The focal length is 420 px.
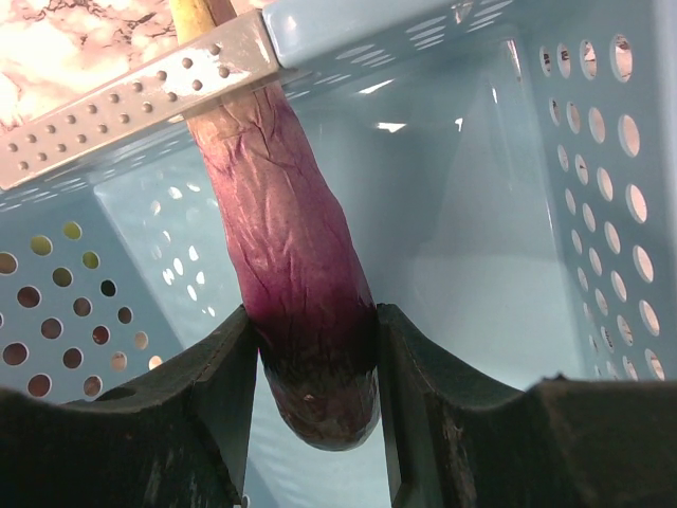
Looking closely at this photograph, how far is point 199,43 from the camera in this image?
9.5 cm

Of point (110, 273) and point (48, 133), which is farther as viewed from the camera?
point (110, 273)

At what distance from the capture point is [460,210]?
17.5cm

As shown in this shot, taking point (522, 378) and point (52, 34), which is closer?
point (522, 378)

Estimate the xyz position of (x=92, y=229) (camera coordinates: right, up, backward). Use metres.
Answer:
(-0.148, 0.017, -0.244)

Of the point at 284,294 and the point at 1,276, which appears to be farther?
the point at 1,276

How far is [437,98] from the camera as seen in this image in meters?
0.158

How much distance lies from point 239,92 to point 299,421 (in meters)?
0.098

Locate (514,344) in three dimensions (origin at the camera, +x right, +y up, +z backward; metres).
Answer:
(0.081, -0.041, -0.194)

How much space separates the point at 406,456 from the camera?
9.8 cm

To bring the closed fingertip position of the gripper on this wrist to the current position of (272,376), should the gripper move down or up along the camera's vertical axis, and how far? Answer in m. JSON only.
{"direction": "down", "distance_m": 0.018}

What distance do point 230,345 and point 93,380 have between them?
0.183 metres

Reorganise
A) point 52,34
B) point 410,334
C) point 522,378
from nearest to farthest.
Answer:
point 410,334 → point 522,378 → point 52,34

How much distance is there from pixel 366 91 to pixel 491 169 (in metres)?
0.059

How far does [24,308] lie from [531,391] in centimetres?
24.7

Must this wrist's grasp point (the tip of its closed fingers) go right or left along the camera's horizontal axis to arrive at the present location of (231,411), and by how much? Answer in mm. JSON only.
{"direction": "left", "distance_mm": 21}

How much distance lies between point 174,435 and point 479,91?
14.5 cm

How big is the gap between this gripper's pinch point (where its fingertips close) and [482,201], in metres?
0.079

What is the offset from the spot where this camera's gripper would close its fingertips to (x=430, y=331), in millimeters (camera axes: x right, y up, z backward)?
(51, -19, -63)

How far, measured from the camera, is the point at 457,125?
16.0 centimetres

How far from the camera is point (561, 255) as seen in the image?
16.5 centimetres

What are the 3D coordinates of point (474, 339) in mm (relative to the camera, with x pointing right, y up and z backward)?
(65, -40, -202)

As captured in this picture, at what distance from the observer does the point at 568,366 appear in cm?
18.6

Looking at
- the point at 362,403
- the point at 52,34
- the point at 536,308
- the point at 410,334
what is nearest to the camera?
the point at 410,334

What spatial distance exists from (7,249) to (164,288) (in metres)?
0.086

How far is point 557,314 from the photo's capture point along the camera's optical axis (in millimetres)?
177

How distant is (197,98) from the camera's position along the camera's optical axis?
100mm
